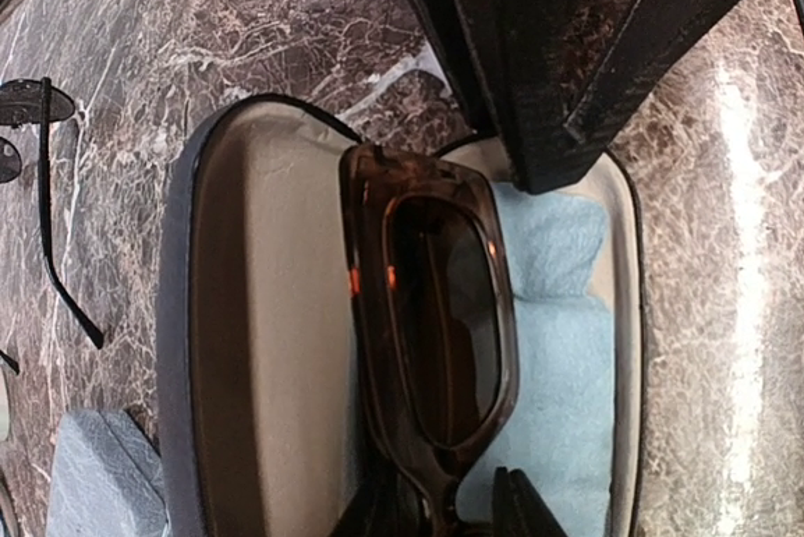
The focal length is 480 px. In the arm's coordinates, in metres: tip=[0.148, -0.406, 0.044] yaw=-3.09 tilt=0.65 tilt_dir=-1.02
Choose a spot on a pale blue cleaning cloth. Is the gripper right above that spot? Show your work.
Pale blue cleaning cloth: at (555, 437)
Going straight down, the gripper lands at: (445, 491)
Offset right in the picture ≈ 0.020 m
Offset up in the picture ≈ 0.006 m
Picture right, in the arm's axes = (cos(yaw), sin(yaw)) = (cos(-3.09), sin(-3.09)) = (-0.999, -0.052)
Picture up, in the arm's axes = (-sin(yaw), cos(yaw)) = (0.052, -0.999)
Move = offset right × picture right + offset up × picture up = 0.020 × (-0.999, -0.052) + 0.006 × (0.052, -0.999) = (-0.020, -0.007) m
Goal = tip + move = (0.148, -0.406) + (-0.020, -0.007) = (0.128, -0.413) m
Length of the move = √((-0.020)² + (-0.007)²) = 0.021 m
Lined up (within 0.02 m)? 0.021 ≥ 0.02, so no
